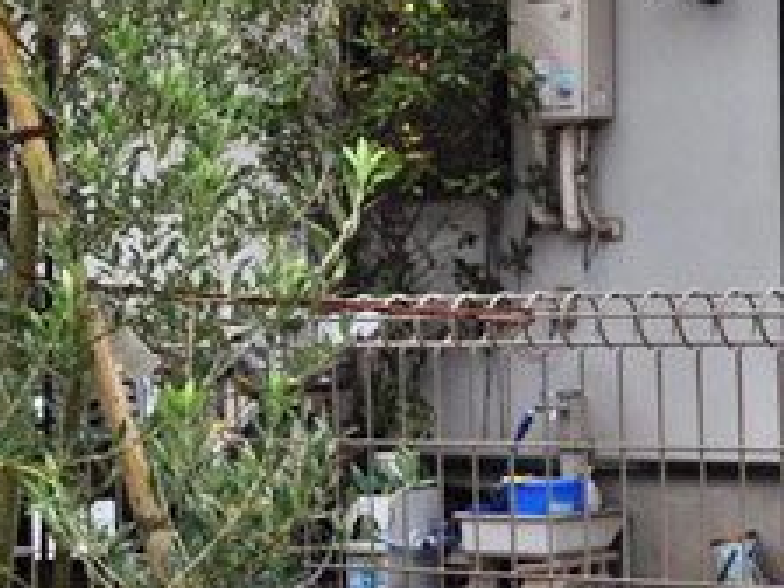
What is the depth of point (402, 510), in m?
3.734
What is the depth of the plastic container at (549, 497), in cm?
373.3
